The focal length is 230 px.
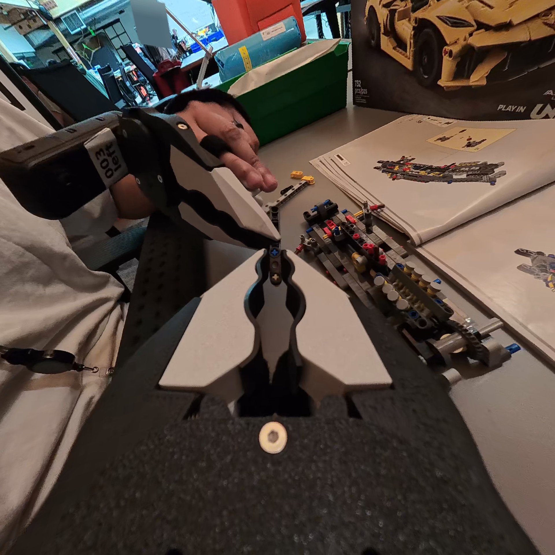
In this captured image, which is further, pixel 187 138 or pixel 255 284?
pixel 187 138

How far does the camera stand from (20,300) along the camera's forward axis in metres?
0.243

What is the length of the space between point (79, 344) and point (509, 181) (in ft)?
1.548

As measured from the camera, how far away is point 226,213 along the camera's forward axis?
0.167 m

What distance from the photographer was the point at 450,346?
153 millimetres

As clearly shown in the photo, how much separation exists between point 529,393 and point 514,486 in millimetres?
53

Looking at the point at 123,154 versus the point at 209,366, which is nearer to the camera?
the point at 209,366

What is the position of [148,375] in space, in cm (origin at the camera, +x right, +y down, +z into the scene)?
(-3.7, 2.8, 6.6)

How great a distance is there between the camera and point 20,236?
255mm

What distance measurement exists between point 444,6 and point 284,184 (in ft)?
0.954

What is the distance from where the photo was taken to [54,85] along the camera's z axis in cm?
97.2

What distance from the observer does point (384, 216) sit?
257 millimetres

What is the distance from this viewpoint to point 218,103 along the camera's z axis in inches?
8.83

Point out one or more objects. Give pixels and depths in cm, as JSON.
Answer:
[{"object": "chassis", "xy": [390, 282], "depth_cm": 19.2}, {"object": "short dark beam", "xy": [275, 267], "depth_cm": 13.7}, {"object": "instruction booklet", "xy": [420, 180], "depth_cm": 28.2}]

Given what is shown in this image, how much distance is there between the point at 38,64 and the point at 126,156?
703.6cm

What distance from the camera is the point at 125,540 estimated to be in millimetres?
37

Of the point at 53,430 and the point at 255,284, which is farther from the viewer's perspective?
the point at 53,430

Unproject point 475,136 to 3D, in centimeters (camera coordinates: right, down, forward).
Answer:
(25.2, -17.9, 29.6)
